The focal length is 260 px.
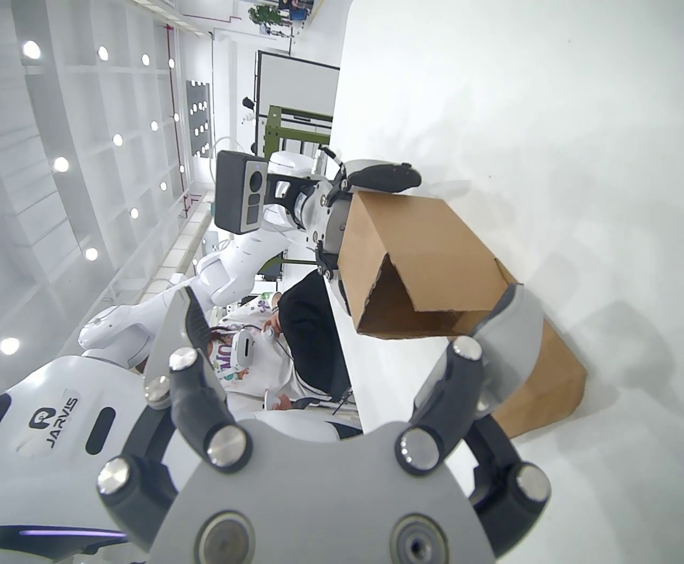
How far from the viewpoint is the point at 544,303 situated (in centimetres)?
13.4

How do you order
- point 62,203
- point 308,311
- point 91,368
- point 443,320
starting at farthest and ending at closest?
point 62,203 → point 308,311 → point 91,368 → point 443,320

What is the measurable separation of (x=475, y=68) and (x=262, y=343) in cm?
105.4

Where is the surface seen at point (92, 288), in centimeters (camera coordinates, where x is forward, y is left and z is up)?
(416.6, 428.6, -40.6)

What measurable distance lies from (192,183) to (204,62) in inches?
104.75

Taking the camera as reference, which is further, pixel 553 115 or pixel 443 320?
pixel 443 320

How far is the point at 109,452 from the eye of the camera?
0.331m

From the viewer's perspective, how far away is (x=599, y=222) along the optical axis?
10.9 centimetres

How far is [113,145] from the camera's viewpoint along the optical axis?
169.01 inches

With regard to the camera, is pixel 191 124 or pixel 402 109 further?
pixel 191 124

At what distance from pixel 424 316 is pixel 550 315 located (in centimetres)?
7.8

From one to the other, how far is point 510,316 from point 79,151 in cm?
582.9

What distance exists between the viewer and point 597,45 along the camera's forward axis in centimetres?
10.3

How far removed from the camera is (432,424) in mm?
58

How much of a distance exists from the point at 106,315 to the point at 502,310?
718mm

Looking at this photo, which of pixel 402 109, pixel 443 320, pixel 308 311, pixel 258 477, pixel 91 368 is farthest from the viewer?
pixel 308 311

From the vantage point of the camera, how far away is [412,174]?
0.189m

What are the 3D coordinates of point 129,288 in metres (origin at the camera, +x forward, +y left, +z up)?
(4.919, 4.211, -0.464)

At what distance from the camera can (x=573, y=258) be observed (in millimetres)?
120

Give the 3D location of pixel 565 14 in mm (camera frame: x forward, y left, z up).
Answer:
(116, -118, 131)

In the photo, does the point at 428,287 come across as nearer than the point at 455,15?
Yes

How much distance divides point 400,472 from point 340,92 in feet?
2.114

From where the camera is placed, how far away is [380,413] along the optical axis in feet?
1.140
